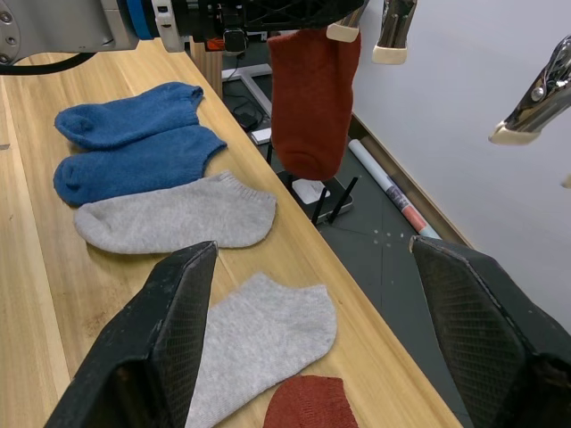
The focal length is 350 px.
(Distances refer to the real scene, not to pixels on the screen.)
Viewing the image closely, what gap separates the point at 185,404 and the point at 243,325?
0.745 ft

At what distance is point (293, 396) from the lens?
26.6cm

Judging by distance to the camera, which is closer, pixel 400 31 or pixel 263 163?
pixel 400 31

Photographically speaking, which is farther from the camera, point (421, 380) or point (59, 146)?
point (59, 146)

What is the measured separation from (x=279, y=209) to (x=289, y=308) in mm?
114

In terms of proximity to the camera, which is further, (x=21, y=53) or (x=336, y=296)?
(x=336, y=296)

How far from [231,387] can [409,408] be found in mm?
142

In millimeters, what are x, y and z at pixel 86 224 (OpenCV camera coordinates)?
(-185, 12, 318)

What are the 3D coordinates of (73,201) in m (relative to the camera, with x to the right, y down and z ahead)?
(-0.213, -0.010, 0.345)

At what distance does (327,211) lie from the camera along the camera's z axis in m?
1.10

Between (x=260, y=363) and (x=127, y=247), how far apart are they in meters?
0.16

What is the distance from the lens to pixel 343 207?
114.2 centimetres

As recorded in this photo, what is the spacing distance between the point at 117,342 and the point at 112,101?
1.515 feet

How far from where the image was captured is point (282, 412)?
0.847 ft

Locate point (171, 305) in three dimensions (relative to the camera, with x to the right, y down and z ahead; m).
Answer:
(-0.022, 0.018, 0.068)

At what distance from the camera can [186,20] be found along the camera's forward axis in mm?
223

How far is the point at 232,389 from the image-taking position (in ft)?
0.84

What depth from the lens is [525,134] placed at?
0.18 m

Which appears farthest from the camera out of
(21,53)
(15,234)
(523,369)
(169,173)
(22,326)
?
(169,173)

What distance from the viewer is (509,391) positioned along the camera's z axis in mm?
62

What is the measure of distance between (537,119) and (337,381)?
0.738ft

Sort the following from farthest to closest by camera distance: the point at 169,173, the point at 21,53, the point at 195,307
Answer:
1. the point at 169,173
2. the point at 21,53
3. the point at 195,307

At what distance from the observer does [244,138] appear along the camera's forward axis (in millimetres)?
444
